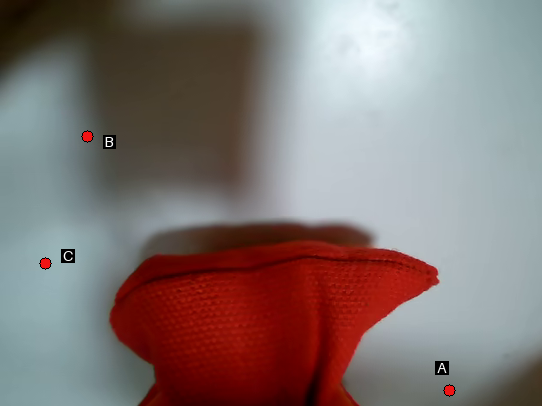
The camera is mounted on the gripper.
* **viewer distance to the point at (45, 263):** 11 cm
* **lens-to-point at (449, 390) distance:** 13 cm
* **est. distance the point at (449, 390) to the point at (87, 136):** 18 cm
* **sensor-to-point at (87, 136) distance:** 9 cm
